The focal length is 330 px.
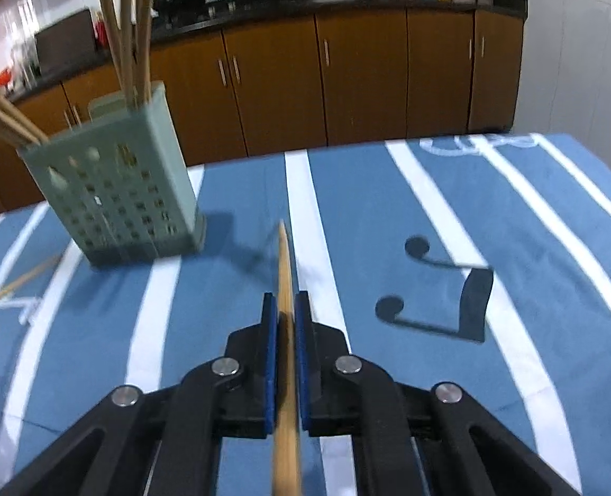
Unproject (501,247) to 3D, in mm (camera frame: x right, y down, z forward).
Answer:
(177, 2, 256)

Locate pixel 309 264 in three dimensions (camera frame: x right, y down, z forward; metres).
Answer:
(0.003, 0.014, 0.264)

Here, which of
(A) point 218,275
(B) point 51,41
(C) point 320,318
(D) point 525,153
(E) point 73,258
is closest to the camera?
(C) point 320,318

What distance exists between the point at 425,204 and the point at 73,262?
376 millimetres

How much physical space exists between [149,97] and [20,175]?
1755mm

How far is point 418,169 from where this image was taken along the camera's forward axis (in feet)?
1.16

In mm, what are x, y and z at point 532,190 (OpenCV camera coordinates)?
(269, -61, 311)

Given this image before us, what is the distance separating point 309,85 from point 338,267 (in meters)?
1.24

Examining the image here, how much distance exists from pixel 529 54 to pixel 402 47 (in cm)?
78.4

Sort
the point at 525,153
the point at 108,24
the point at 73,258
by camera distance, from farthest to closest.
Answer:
the point at 525,153 → the point at 73,258 → the point at 108,24

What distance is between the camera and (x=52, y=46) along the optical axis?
1.18 metres

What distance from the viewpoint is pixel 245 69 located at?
1.17m

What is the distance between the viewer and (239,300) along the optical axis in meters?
0.24

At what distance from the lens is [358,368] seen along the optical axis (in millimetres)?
74

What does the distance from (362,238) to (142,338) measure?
0.20 metres

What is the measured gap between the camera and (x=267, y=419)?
0.205ft

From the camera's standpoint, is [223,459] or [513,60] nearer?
[223,459]

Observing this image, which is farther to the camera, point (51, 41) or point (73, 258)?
point (51, 41)

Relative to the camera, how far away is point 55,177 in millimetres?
203

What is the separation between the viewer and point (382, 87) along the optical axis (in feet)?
4.35

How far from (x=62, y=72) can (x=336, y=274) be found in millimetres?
1553

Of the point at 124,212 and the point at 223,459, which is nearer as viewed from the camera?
the point at 223,459

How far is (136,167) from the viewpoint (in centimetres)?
21.5
